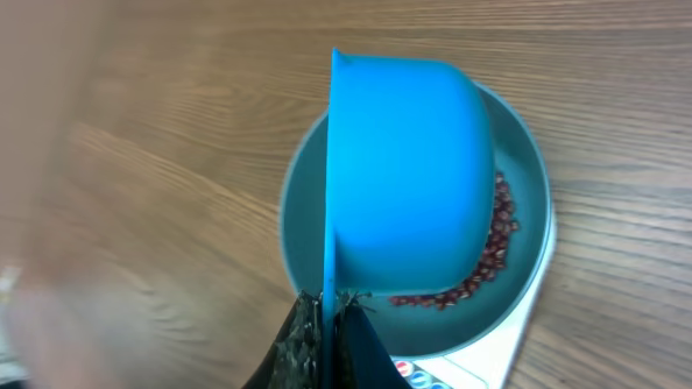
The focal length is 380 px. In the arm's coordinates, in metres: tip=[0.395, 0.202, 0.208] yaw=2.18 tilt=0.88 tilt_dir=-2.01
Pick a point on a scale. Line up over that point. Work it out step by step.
Scale: pixel (473, 369)
Going straight down, the gripper lands at: (477, 303)
Error right in the image ≈ -0.014 m
Error up in the image ≈ -0.043 m
Image right, in the arm's axes = (cos(yaw), sin(yaw)) = (cos(2.18), sin(2.18)) = (-0.572, 0.820)
Image up, in the arm's axes = (-sin(yaw), cos(yaw)) = (-0.820, -0.572)
Move = error right · image right + error up · image up = -0.014 · (-0.572, 0.820) + (-0.043) · (-0.820, -0.572) = (0.043, 0.013) m
Target = tip + move = (0.395, 0.202) + (0.043, 0.013) = (0.438, 0.215) m
Length of the move = √(0.043² + 0.013²) = 0.045 m
Already lined up (within 0.02 m)? 0.045 ≥ 0.02, so no
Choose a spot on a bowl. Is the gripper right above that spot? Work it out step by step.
Bowl: pixel (422, 332)
Going straight down, the gripper lands at: (477, 303)
Error right in the image ≈ -0.031 m
Error up in the image ≈ -0.016 m
Image right, in the arm's axes = (cos(yaw), sin(yaw)) = (cos(2.18), sin(2.18)) = (-0.572, 0.820)
Image up, in the arm's axes = (-sin(yaw), cos(yaw)) = (-0.820, -0.572)
Move = error right · image right + error up · image up = -0.031 · (-0.572, 0.820) + (-0.016) · (-0.820, -0.572) = (0.031, -0.016) m
Target = tip + move = (0.395, 0.202) + (0.031, -0.016) = (0.426, 0.186) m
Length of the move = √(0.031² + (-0.016)²) = 0.035 m
Lined up (within 0.02 m)? 0.035 ≥ 0.02, so no
